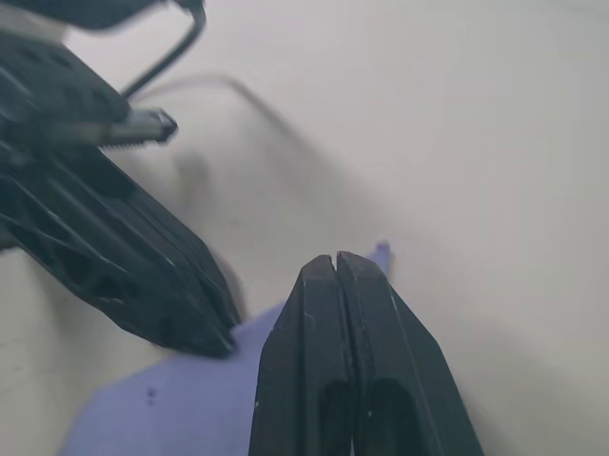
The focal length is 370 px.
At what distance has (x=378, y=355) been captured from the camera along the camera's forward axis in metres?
0.061

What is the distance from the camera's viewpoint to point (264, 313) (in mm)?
117

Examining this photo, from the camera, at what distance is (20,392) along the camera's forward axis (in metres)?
0.117

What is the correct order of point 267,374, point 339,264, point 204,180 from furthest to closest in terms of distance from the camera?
point 204,180 → point 339,264 → point 267,374

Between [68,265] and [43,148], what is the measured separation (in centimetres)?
3.1

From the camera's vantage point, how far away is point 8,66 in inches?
3.79

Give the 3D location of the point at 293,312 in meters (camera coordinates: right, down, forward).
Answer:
(-0.002, 0.017, 0.073)

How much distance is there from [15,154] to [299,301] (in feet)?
0.266

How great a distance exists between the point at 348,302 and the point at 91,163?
0.084 metres

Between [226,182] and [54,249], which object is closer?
[54,249]

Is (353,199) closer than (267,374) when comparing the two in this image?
No

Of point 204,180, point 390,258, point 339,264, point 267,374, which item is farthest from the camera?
point 204,180

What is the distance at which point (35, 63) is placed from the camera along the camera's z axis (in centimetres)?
10.2

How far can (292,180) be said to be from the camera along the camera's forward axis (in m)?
0.159

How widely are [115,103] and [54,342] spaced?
84mm

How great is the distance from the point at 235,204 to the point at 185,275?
0.178 feet

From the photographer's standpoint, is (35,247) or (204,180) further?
(204,180)

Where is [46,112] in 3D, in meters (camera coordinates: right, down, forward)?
(-0.068, -0.030, 0.096)

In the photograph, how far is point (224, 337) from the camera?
10.7 centimetres

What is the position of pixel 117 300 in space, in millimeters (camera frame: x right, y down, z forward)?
(-50, 20, 100)

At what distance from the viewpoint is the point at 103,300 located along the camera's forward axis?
99 mm

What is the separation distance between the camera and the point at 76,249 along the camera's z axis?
9.4 centimetres
